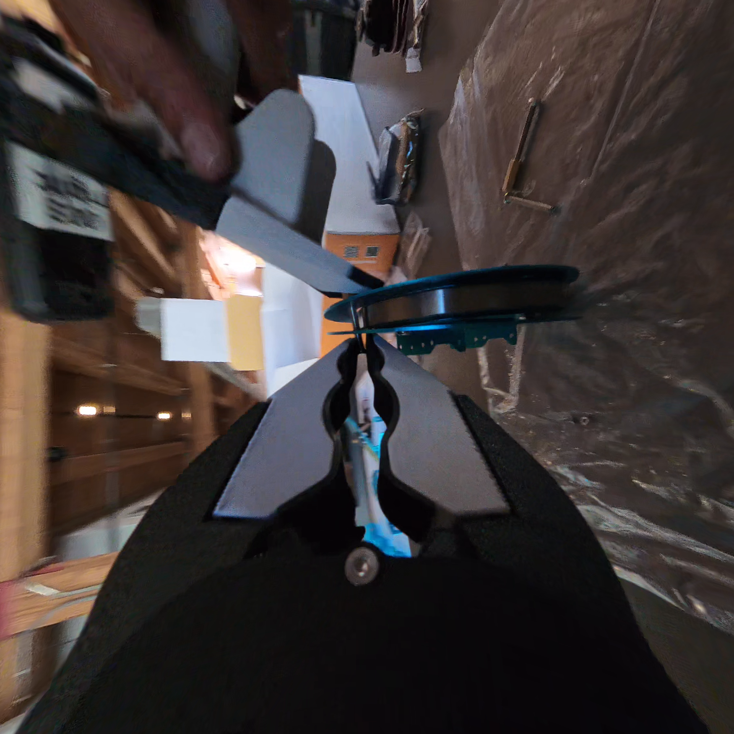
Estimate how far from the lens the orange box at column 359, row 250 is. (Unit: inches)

about 13.9 in

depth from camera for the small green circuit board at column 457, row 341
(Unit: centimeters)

about 14.0 cm

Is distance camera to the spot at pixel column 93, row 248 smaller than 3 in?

no

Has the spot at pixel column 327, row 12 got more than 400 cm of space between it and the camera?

no

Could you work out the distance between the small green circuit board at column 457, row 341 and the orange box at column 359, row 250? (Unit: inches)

about 9.8 in

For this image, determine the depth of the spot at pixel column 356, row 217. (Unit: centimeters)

about 34.8 cm

